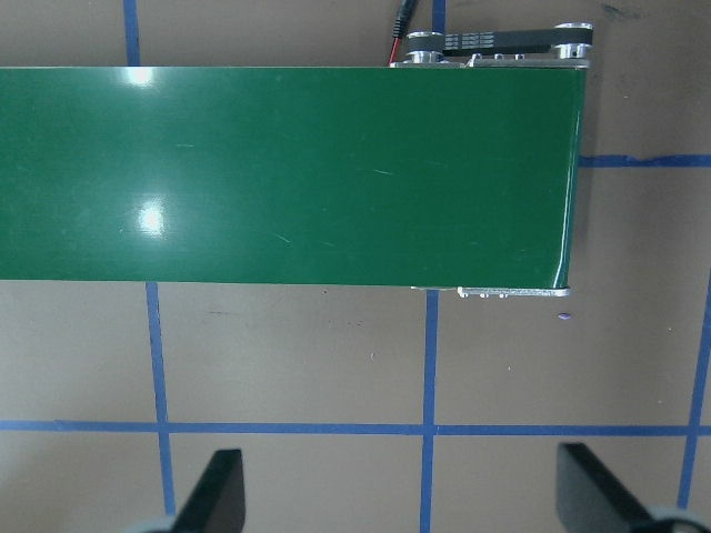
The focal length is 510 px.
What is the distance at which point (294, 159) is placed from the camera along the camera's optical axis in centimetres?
35.8

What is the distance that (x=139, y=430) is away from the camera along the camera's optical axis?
483 mm

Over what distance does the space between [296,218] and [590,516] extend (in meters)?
0.28

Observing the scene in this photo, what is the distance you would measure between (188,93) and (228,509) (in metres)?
0.30

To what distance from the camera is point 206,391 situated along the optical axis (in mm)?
472

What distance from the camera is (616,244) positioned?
17.13 inches

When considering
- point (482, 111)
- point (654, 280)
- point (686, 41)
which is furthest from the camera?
point (654, 280)

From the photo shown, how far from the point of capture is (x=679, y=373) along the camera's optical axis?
45.9cm

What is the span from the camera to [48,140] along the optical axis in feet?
1.18

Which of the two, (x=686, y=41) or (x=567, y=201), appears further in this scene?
(x=686, y=41)

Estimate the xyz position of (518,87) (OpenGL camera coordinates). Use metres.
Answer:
(0.106, 0.119, -0.343)

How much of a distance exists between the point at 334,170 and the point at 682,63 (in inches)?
11.44

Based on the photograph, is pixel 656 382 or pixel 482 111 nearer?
pixel 482 111

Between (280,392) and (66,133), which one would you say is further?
(280,392)

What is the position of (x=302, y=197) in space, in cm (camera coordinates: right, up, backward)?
(-4.0, 4.9, -36.3)

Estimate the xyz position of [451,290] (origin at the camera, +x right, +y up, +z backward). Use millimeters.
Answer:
(80, -21, -447)

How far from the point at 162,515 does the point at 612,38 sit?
0.58 m

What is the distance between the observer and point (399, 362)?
0.46 meters

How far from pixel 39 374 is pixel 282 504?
0.846 feet

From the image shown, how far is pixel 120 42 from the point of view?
40.6 cm

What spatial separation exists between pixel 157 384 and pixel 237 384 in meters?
0.07

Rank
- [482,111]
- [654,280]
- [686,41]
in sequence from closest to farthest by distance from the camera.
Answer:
[482,111]
[686,41]
[654,280]

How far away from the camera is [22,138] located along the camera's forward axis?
1.182 feet
